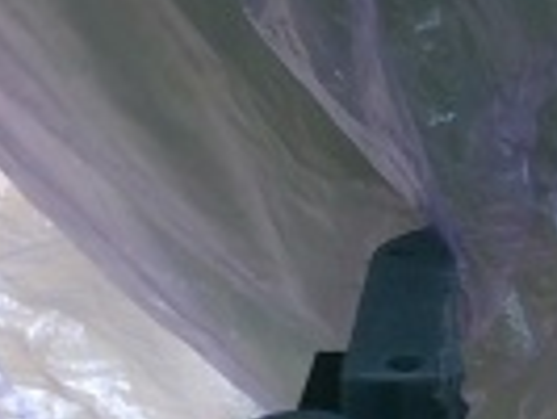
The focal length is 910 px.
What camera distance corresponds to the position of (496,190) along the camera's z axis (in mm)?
105

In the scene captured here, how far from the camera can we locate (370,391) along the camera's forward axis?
75mm

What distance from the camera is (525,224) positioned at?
10.6cm

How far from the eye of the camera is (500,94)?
0.100m
